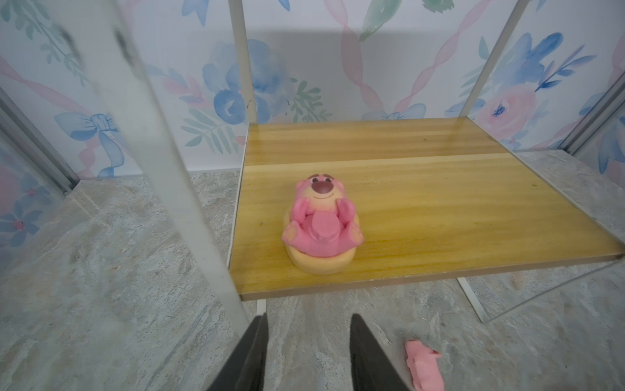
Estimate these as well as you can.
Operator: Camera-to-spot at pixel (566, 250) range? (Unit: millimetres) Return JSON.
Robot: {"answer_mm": 162}
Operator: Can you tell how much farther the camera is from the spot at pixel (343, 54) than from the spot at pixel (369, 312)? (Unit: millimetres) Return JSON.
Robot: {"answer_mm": 97}
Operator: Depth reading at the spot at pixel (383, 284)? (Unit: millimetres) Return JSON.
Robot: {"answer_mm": 148}
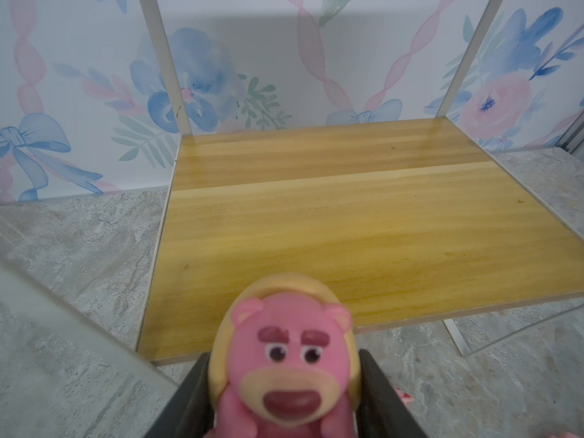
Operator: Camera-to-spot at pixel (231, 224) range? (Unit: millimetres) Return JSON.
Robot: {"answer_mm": 175}
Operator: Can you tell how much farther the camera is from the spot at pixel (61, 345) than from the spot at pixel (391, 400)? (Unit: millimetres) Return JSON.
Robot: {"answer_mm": 196}
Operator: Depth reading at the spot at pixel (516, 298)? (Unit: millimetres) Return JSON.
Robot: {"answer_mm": 150}
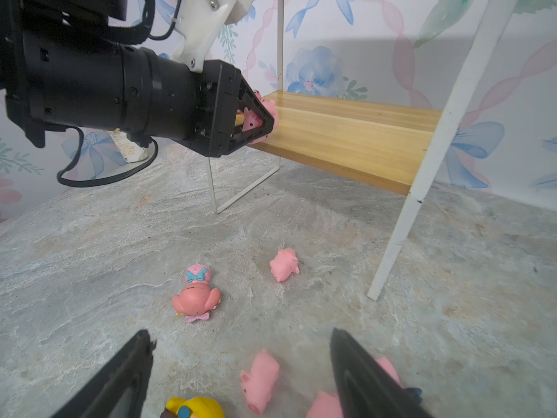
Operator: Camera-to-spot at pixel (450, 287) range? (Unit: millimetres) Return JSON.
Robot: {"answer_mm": 336}
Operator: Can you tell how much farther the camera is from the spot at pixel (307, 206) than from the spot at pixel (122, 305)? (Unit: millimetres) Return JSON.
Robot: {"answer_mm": 166}
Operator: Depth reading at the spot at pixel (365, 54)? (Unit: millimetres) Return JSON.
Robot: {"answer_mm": 513}
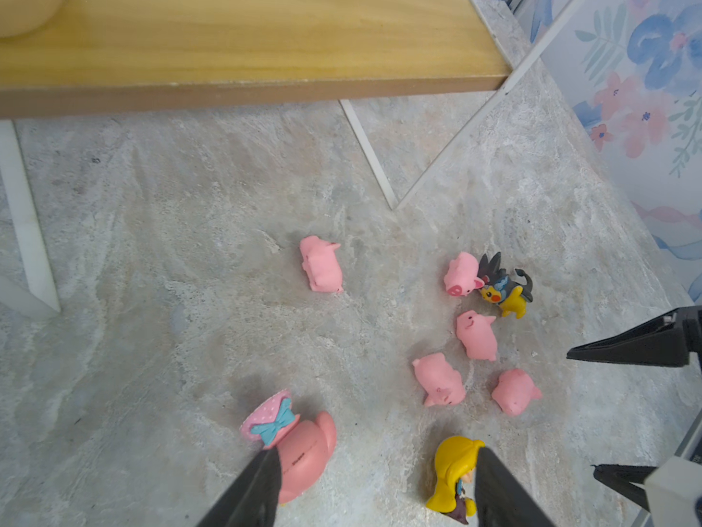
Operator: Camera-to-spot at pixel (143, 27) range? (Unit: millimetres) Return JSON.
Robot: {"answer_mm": 127}
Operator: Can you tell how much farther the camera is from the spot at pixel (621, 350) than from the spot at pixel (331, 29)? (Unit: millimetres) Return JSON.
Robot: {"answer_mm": 43}
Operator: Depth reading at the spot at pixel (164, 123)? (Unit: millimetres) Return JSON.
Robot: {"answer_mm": 293}
